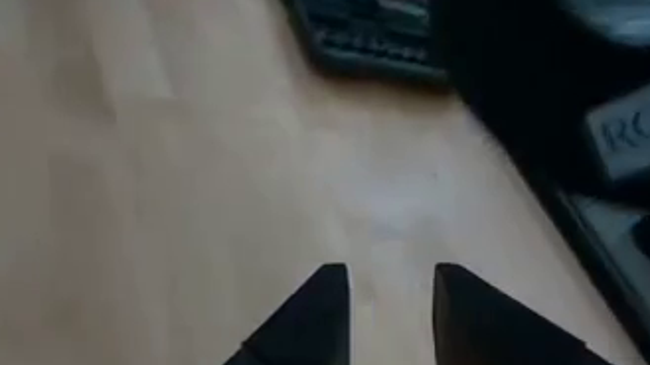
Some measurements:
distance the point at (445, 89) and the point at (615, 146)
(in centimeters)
Just about 52.9 cm.

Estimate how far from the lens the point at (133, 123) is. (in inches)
15.7 in.

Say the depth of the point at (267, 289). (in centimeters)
I'd say 36.2 cm.

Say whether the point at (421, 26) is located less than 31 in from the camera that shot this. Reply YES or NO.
YES.

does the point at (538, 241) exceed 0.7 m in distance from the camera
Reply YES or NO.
NO.

